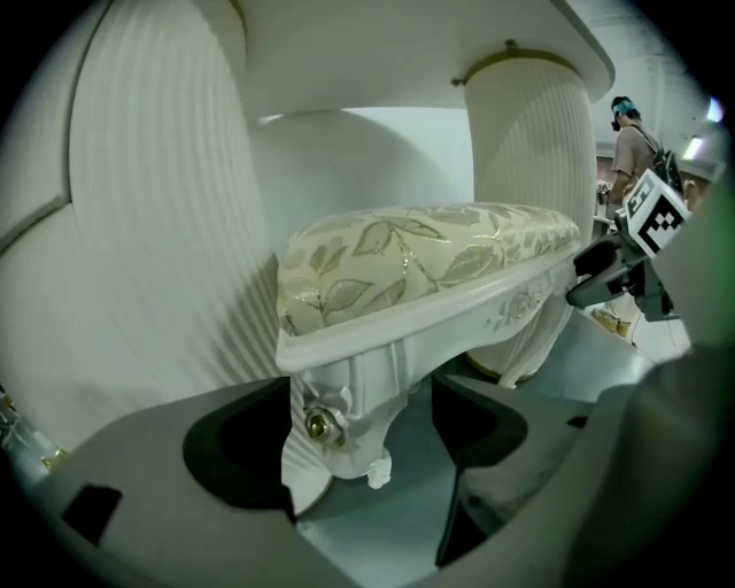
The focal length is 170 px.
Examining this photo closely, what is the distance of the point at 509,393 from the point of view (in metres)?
0.050

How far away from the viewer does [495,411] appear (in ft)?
0.136

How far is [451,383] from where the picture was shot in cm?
6.9

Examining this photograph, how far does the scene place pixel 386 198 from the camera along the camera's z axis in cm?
44.9

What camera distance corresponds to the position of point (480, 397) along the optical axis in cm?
5.2
